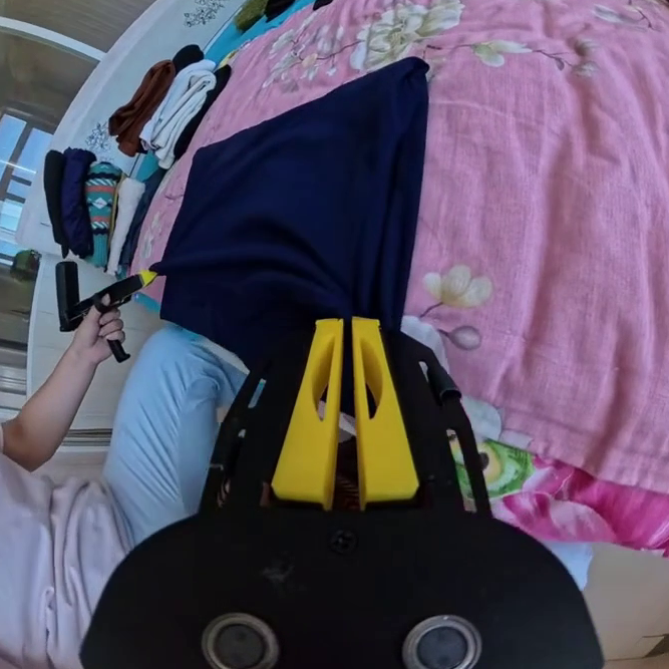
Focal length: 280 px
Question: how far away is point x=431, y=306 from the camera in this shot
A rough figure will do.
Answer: 19 cm

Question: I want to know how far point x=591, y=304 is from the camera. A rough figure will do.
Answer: 12 cm

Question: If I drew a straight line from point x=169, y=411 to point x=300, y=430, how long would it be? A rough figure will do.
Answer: 50 cm

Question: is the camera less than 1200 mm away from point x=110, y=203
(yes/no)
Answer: yes

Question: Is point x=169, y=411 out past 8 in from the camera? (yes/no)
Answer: yes

